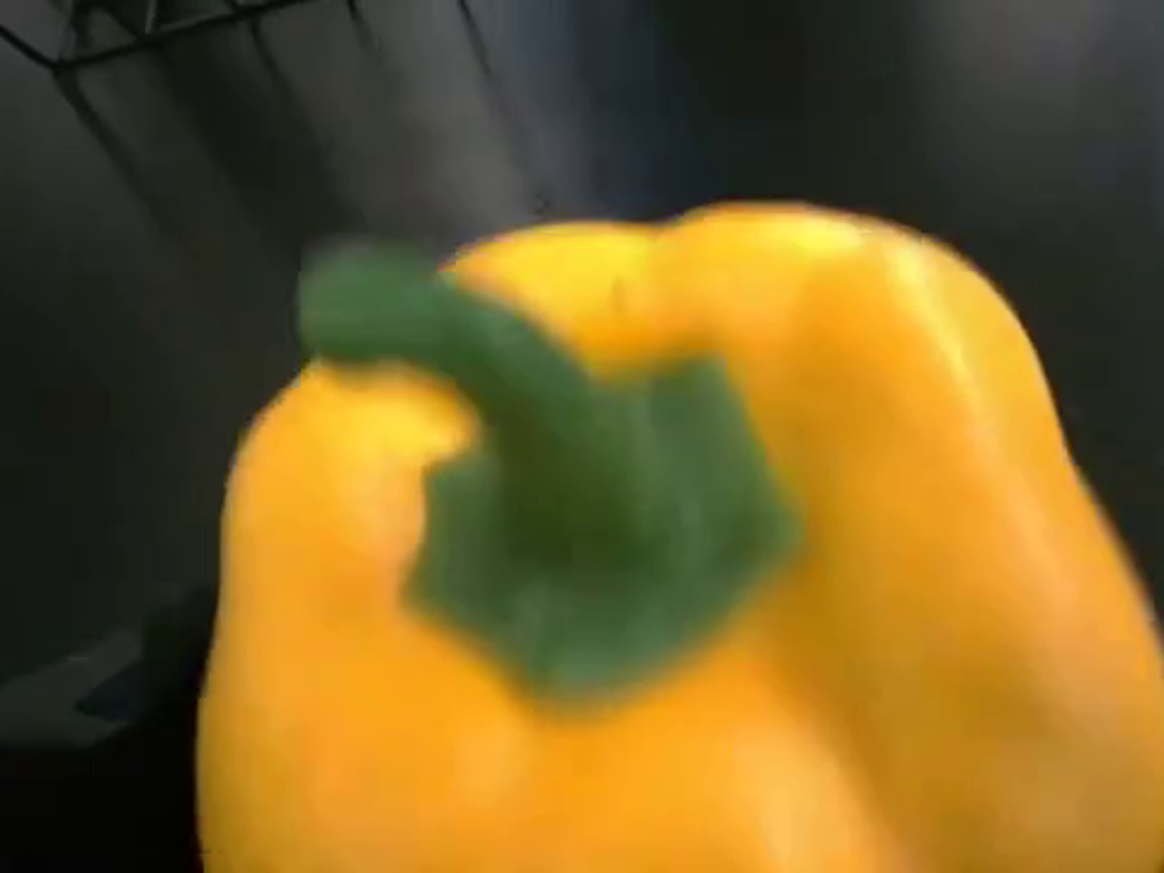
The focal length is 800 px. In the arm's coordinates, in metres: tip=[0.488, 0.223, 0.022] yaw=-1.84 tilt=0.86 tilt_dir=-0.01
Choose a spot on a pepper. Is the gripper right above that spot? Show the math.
Pepper: at (687, 609)
Spot straight below the gripper: (646, 572)
Error right in the picture ~ 0.011 m
Error up in the picture ~ -0.017 m
Picture right, in the arm's axes = (cos(yaw), sin(yaw)) = (cos(-1.84), sin(-1.84)) = (-0.266, -0.964)
Picture up, in the arm's axes = (-sin(yaw), cos(yaw)) = (0.964, -0.266)
Move = error right * picture right + error up * picture up = 0.011 * (-0.266, -0.964) + (-0.017) * (0.964, -0.266) = (-0.019, -0.006) m
New position = tip + move = (0.488, 0.223) + (-0.019, -0.006) = (0.469, 0.217) m
Distance to move = sqrt((-0.019)**2 + (-0.006)**2) = 0.01992 m
Lined up (within 0.02 m)? 0.01992 < 0.02, so yes
